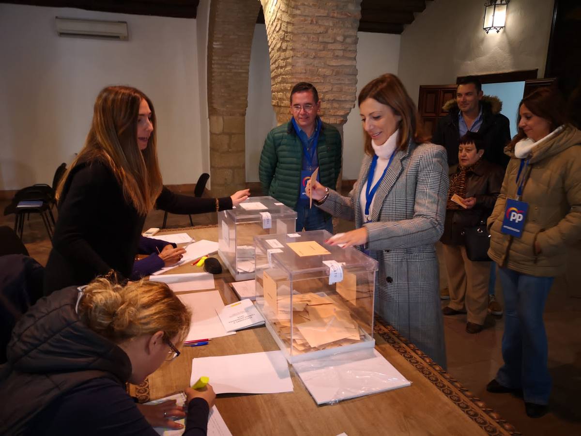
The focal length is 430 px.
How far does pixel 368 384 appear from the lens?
123 centimetres

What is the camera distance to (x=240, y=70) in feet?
23.2

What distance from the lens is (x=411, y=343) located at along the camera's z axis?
1.51m

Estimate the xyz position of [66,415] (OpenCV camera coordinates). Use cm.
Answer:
(-44, 39, 84)

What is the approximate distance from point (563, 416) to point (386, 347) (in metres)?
1.60

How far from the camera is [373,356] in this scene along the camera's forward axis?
4.52ft

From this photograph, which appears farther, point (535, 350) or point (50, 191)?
point (50, 191)

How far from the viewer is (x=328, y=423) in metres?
1.09

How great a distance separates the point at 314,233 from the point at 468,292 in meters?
2.11

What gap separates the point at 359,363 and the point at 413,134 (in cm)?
89

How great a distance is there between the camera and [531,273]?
84.7 inches

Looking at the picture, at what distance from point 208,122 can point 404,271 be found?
652cm

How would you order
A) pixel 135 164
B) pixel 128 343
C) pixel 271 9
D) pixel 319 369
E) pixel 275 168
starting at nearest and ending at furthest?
pixel 128 343 < pixel 319 369 < pixel 135 164 < pixel 275 168 < pixel 271 9

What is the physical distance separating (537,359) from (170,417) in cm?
197

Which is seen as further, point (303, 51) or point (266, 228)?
point (303, 51)

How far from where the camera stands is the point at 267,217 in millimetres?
1987

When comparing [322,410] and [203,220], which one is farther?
[203,220]

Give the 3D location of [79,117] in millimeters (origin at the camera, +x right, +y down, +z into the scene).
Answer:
(-3863, -1832, 7828)

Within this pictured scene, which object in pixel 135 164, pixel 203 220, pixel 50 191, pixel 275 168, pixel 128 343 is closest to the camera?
pixel 128 343

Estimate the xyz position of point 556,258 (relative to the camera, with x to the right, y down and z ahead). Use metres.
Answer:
(1.32, 0.20, 2.12)

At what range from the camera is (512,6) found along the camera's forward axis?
6.08 metres

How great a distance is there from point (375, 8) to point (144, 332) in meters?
8.48

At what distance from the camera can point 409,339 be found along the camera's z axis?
173 centimetres
